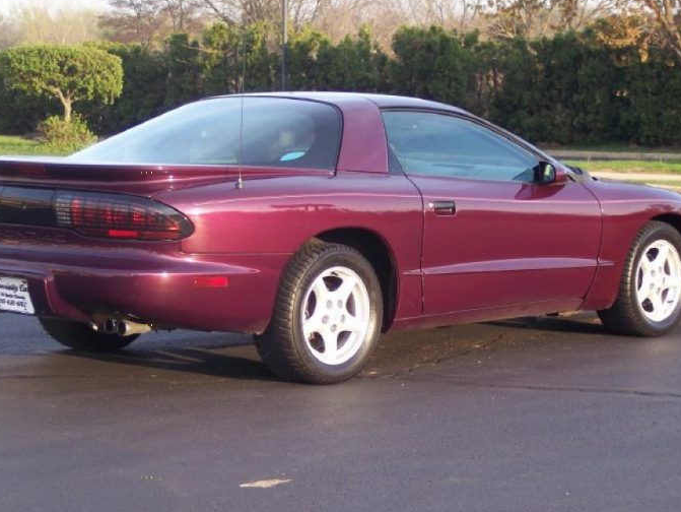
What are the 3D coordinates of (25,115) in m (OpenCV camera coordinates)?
(-9.49, -4.24, 39.62)

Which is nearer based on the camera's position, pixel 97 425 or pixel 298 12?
pixel 97 425

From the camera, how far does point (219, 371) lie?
6.85 m

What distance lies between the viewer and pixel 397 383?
6593 millimetres

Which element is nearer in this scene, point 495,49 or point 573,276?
point 573,276

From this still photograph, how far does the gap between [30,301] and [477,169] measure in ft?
8.57

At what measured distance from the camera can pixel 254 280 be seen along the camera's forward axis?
611cm

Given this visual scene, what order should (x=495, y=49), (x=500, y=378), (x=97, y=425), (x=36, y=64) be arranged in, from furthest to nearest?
(x=495, y=49)
(x=36, y=64)
(x=500, y=378)
(x=97, y=425)

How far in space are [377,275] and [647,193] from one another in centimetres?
222

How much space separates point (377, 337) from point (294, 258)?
26.9 inches

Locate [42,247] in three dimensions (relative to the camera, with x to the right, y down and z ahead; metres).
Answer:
(-1.41, -0.04, 6.18)

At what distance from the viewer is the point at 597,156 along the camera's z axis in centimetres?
3014

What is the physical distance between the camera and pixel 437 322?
698cm

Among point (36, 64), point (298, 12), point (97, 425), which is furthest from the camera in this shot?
point (298, 12)

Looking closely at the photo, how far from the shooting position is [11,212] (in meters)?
6.35

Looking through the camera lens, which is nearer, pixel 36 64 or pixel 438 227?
pixel 438 227

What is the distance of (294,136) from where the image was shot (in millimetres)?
6732

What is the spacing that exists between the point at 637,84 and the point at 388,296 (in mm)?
26803

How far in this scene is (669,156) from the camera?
29.4 meters

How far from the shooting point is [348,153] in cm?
671

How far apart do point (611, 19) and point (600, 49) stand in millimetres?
7736

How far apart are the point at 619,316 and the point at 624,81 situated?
25703 mm

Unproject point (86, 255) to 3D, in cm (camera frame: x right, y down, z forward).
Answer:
(-116, 0, 601)
